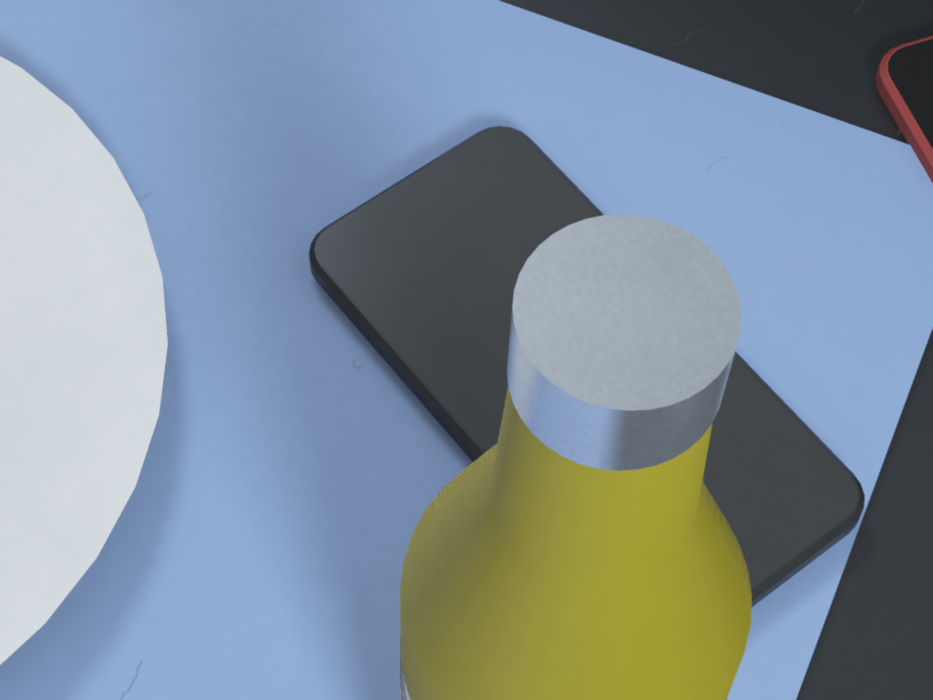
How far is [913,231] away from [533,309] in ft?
1.010

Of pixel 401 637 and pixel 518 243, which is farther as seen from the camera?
pixel 518 243

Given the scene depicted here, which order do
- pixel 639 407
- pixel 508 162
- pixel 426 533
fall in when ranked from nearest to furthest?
pixel 639 407 < pixel 426 533 < pixel 508 162

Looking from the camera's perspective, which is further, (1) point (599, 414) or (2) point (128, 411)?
(2) point (128, 411)

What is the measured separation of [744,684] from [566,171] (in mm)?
153

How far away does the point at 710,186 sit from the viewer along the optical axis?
55.7 centimetres

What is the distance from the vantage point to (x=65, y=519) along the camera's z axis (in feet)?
1.598

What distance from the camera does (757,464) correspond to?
50.6cm

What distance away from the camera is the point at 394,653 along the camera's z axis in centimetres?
48.7

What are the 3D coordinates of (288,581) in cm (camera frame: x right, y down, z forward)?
(-4.3, 5.6, 49.6)

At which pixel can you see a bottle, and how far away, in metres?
(590, 490), 0.281 metres

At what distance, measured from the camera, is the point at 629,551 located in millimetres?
296

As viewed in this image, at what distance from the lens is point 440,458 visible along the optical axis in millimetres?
514

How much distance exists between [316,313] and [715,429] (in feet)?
0.356

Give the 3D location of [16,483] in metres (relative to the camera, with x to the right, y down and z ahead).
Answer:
(-0.109, 0.032, 0.495)

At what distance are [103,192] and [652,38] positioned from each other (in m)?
0.165

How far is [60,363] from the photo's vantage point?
0.512m

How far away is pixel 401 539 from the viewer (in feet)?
1.648
